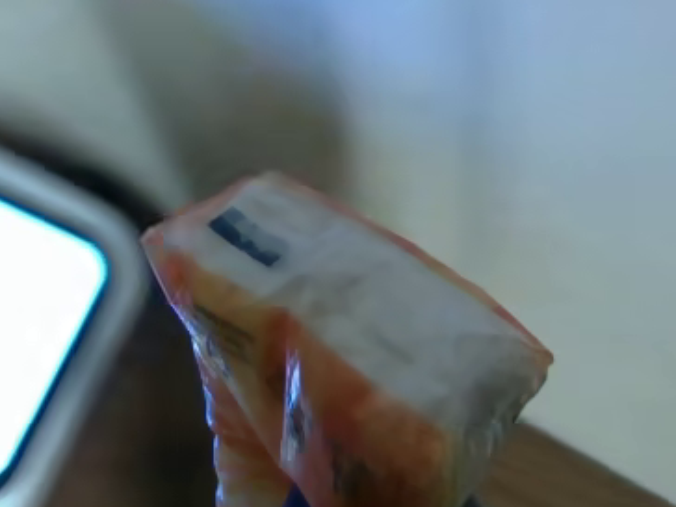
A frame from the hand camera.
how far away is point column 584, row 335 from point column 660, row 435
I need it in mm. I'd say 138 millimetres.
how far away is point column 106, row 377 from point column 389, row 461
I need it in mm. I'd say 223 millimetres.
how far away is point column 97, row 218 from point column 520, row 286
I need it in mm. I'd say 169 millimetres.
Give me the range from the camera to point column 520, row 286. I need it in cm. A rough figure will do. Somewhere near 26 centimetres.
